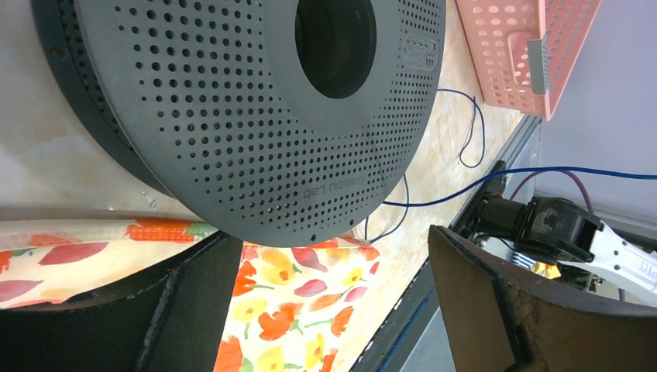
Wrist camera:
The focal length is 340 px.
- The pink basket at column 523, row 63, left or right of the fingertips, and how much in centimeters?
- right: 20.3 cm
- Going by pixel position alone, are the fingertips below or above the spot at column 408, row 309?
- above
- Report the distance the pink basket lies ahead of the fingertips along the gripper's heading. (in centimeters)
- 24.9 cm
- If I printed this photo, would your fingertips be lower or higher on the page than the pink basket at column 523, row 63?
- lower
